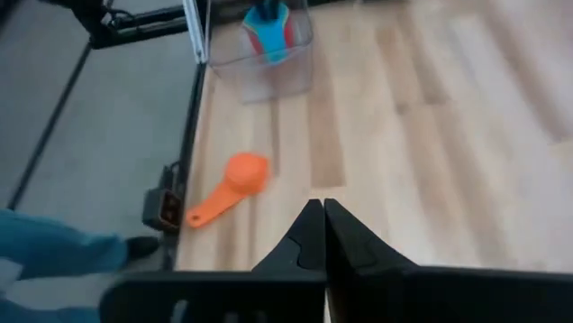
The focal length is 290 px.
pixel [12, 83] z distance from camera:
224 centimeters.
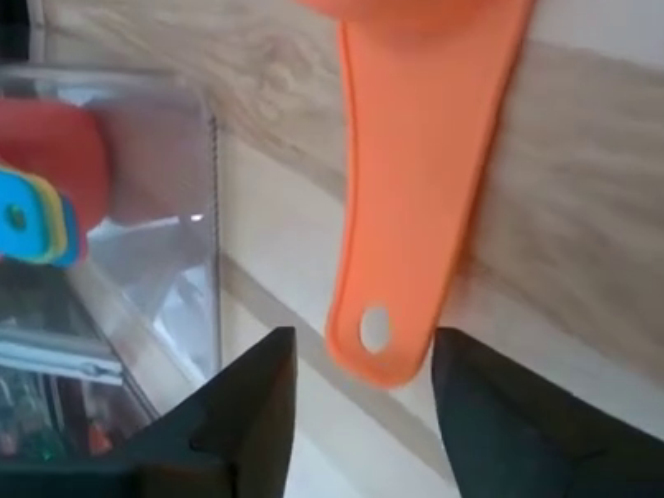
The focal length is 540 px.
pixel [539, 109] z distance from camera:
9 centimeters.
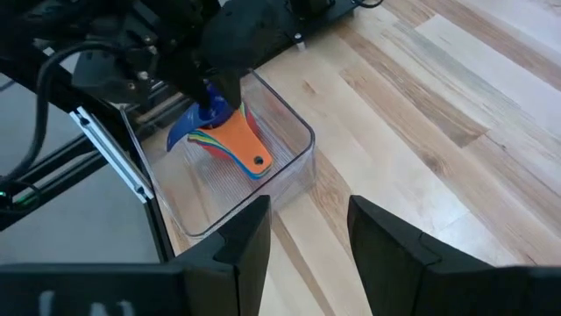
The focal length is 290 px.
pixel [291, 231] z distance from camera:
34 centimeters.
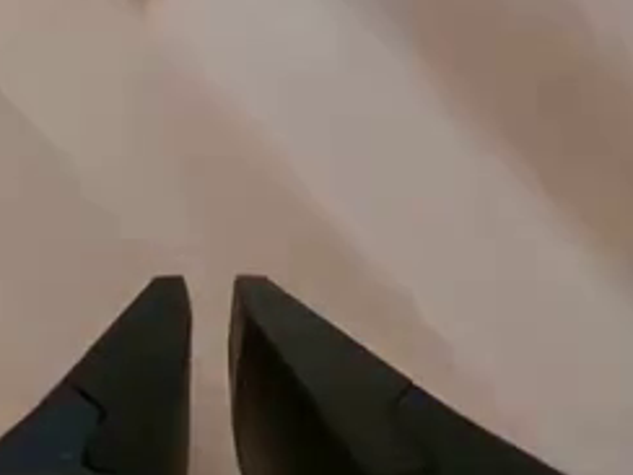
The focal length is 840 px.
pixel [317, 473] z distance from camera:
8 centimeters.
